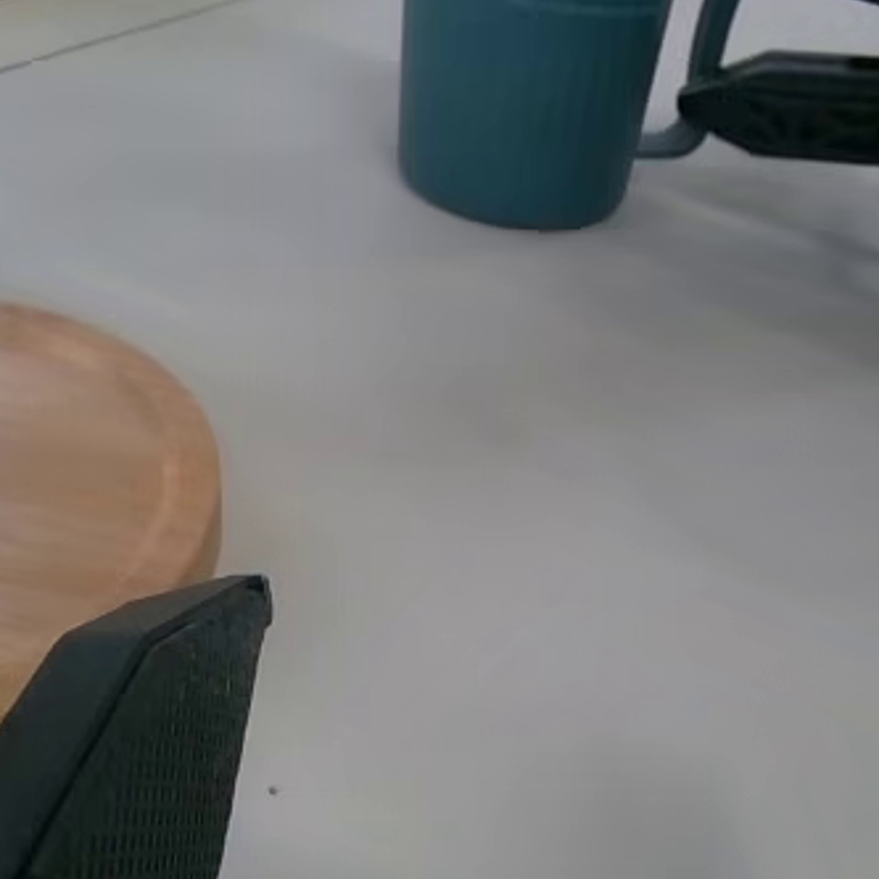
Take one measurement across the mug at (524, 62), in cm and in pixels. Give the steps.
Real size ≈ 7.2 cm
Endpoints: (402, 62), (658, 62)
Size in the image = 658 − 402 = 256 px
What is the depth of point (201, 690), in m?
0.085
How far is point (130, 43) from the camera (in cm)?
38.2
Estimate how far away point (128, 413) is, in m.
0.206
